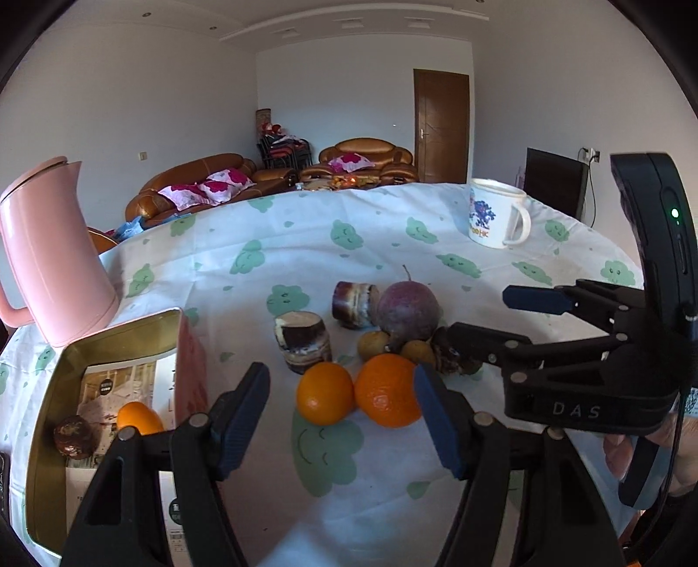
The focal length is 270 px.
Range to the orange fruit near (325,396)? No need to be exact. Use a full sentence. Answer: Looking through the camera, the orange fruit near (325,396) is about 14 centimeters away.
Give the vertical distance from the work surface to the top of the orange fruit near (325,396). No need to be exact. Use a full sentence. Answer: Measured up from the work surface, the highest point of the orange fruit near (325,396) is at 3 centimeters.
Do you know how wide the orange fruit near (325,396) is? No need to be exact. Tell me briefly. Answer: Measured across, the orange fruit near (325,396) comes to 3 centimeters.
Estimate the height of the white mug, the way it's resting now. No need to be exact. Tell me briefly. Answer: The white mug stands 9 centimeters high.
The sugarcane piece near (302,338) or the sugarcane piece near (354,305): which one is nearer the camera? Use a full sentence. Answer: In this photo, of the sugarcane piece near (302,338) and the sugarcane piece near (354,305), the one closer to the camera is the sugarcane piece near (302,338).
